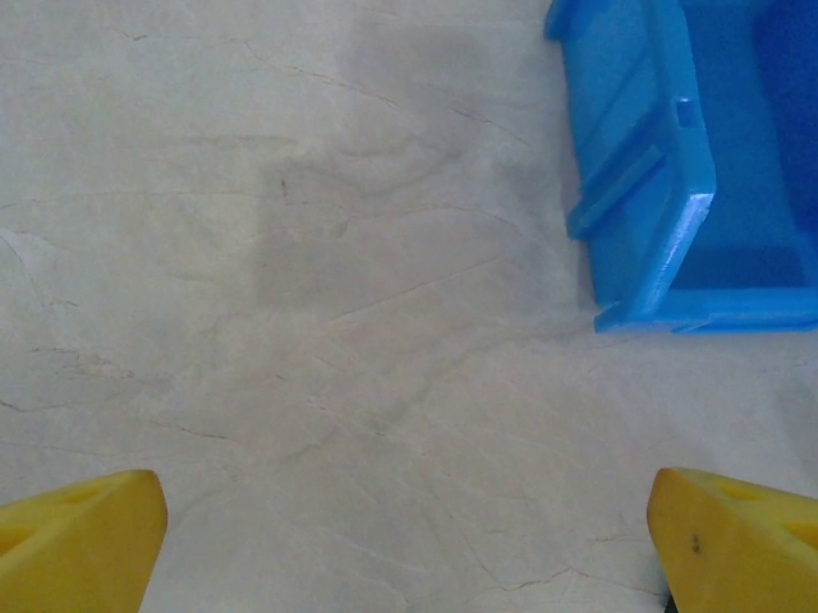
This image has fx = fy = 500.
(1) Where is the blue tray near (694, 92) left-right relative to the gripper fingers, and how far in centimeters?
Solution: 10.8 cm right.
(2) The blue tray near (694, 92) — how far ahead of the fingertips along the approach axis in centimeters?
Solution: 13.2 cm in the pointing direction.
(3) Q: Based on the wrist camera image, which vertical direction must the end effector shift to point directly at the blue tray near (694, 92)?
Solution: Go up.
